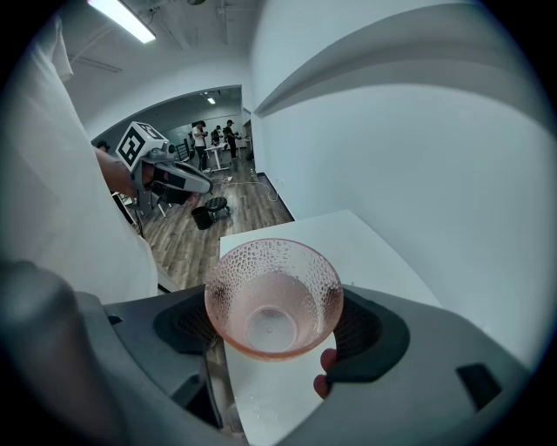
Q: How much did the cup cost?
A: Can't tell from the photo.
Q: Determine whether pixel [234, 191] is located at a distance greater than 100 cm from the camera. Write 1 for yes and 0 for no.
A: 1
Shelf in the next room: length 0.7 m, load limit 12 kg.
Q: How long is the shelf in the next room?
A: The shelf in the next room is 0.7 m long.
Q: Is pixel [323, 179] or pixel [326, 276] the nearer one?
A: Pixel [326, 276]
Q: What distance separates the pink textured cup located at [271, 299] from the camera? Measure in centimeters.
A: 8.6 cm
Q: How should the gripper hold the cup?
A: Grip it gently by its sides and keep it level so it doesn't slip or get crushed.
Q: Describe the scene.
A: A hand-held gripper holds a translucent, textured container above a white table beside a white wall. To the left, someone in white holds another device with a black-and-white marker cube on it. Several people stand in the background of a room with a wood-look floor.
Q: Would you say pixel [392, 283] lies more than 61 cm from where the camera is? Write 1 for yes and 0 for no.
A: 0
